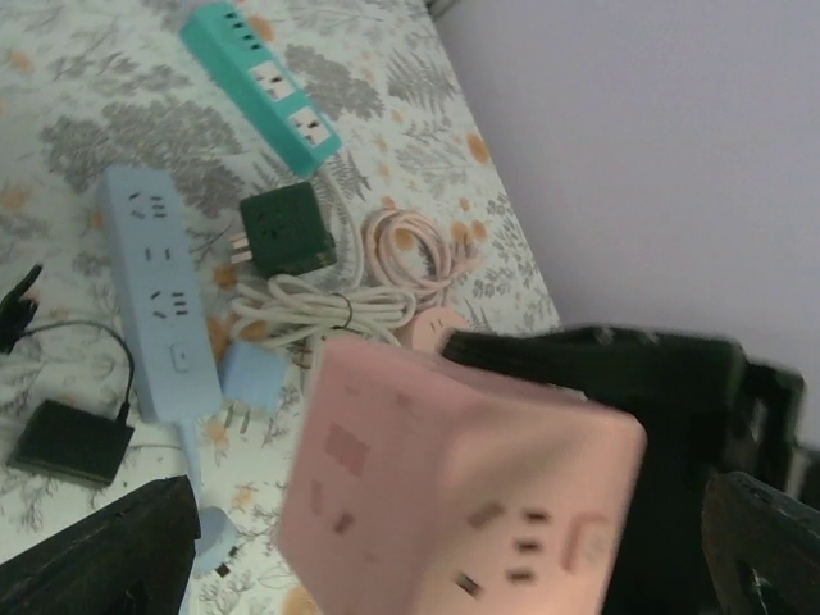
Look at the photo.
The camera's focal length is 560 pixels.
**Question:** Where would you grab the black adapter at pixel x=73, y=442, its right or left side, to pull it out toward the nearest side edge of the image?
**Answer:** left

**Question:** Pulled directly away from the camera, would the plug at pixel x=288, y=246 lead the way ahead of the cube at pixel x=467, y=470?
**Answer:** yes

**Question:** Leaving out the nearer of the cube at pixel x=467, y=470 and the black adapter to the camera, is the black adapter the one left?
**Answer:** yes

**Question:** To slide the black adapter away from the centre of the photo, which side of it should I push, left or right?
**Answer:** right

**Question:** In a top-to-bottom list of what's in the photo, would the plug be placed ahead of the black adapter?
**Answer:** yes

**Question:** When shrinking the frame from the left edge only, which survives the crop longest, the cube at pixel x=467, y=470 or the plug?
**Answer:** the cube

